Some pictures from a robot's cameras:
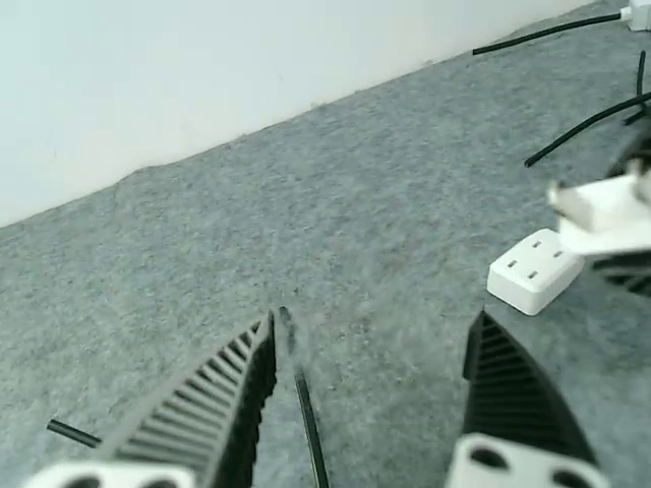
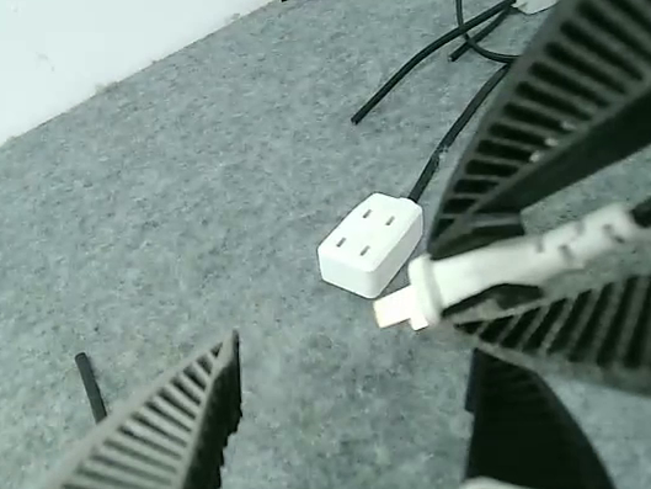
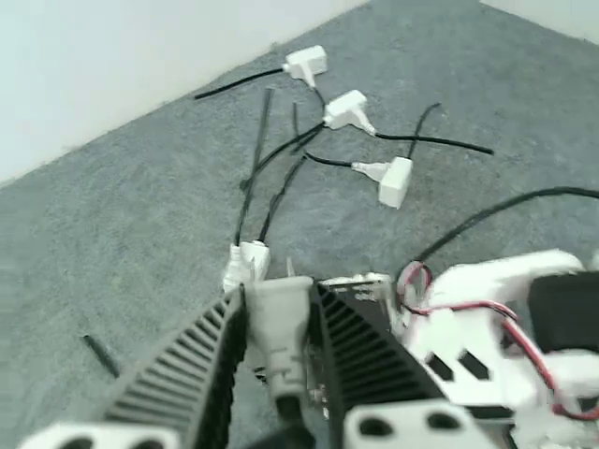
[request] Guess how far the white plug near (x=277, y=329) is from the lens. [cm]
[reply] 11.8 cm
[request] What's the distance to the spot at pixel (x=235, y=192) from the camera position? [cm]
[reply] 46.1 cm
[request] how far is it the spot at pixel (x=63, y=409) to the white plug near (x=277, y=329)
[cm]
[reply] 30.3 cm
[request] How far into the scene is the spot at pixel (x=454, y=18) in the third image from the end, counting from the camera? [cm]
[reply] 45.4 cm
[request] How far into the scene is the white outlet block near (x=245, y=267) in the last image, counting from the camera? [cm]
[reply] 37.1 cm
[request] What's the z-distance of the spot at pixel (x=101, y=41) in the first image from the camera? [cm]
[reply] 38.5 cm
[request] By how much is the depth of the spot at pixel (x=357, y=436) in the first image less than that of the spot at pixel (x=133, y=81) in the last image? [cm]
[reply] 29.7 cm
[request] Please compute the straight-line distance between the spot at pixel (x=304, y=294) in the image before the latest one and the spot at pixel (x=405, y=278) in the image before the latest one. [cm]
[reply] 4.7 cm
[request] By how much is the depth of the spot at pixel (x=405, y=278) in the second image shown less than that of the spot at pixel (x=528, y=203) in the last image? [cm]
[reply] 17.5 cm
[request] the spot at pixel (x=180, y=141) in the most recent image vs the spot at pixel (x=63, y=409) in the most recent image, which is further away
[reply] The spot at pixel (x=180, y=141) in the most recent image
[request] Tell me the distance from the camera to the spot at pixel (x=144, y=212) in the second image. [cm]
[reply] 32.7 cm
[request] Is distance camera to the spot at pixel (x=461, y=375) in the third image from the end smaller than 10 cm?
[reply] No
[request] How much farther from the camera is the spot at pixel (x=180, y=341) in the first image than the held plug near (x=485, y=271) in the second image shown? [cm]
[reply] 18.2 cm
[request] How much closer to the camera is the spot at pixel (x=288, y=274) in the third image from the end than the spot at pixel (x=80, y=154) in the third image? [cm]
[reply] 19.5 cm
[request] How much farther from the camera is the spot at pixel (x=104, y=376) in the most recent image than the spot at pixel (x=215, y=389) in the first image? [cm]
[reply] 25.5 cm
